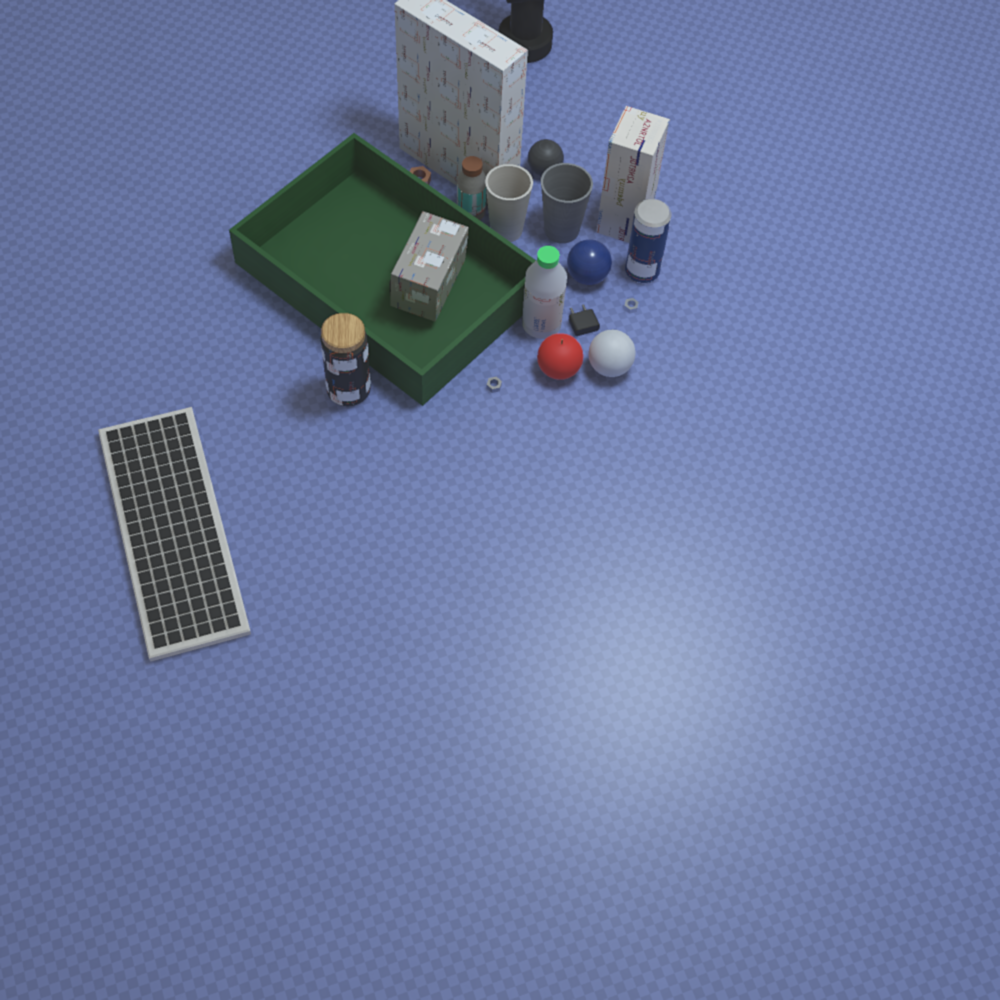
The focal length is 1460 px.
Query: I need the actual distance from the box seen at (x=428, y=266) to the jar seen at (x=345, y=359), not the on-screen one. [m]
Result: 0.21 m.
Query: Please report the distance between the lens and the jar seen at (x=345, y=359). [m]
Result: 1.96 m.
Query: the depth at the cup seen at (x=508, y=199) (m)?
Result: 2.12 m.
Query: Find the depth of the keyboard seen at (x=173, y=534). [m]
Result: 1.93 m.
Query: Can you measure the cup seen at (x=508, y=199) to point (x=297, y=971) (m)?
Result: 1.10 m.
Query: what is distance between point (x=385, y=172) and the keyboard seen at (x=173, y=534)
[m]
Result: 0.67 m.
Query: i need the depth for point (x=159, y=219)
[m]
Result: 2.22 m.
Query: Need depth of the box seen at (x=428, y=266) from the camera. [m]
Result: 2.07 m.
